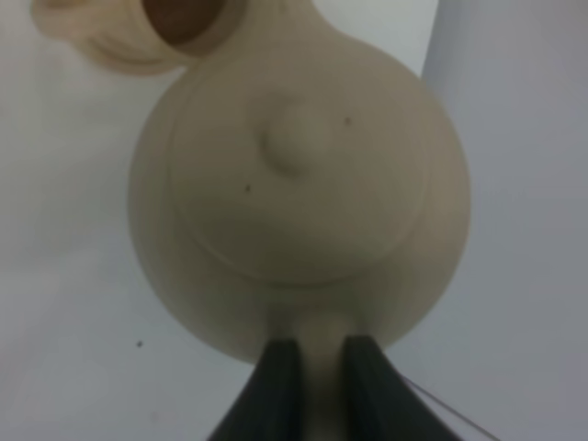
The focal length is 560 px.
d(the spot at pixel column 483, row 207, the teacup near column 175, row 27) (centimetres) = 27.0
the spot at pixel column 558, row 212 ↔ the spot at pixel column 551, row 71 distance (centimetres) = 8.9
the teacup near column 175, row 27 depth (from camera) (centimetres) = 20.3
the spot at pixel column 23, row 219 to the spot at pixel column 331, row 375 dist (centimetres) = 14.7
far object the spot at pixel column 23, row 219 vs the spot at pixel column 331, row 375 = spot at pixel column 23, row 219
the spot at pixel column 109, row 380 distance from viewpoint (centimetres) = 27.2
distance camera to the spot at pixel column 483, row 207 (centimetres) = 39.9
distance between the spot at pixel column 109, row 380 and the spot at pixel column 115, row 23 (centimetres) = 17.7
